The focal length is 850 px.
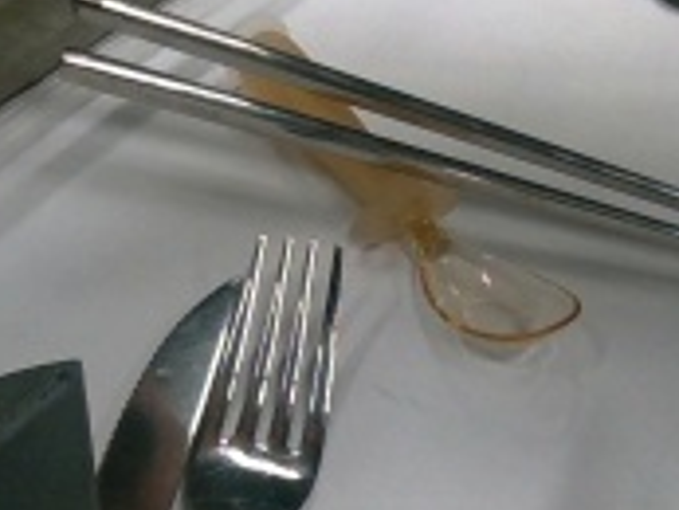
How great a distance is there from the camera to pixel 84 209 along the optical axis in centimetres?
20.7

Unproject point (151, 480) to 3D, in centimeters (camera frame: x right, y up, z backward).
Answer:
(-3.4, -4.1, -15.3)

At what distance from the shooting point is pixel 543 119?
9.84 inches

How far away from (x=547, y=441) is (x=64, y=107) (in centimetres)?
15.3

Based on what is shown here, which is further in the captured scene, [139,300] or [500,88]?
[500,88]

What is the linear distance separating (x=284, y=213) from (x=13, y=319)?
0.07m

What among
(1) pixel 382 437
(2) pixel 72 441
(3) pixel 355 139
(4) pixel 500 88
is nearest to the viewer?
(2) pixel 72 441

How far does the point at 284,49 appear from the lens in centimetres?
23.8

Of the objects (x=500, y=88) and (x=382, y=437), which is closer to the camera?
(x=382, y=437)

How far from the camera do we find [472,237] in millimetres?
209

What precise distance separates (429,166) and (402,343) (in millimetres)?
49

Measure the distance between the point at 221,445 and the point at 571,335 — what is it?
82mm

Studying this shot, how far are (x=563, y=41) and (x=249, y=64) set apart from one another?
0.12 metres

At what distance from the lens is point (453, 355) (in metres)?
0.18

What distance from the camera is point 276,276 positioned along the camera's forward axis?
0.638 ft

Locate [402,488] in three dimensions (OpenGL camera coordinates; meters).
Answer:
(0.012, -0.044, -0.157)

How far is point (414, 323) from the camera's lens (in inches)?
7.39

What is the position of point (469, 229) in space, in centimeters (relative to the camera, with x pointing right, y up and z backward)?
(3.3, 0.6, -21.1)

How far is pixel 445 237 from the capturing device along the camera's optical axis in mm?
206

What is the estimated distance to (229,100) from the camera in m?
0.21

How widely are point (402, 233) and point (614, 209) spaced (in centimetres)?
5.5

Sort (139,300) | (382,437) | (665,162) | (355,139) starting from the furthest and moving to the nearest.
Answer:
(665,162)
(355,139)
(139,300)
(382,437)

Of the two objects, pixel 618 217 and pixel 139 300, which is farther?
pixel 618 217
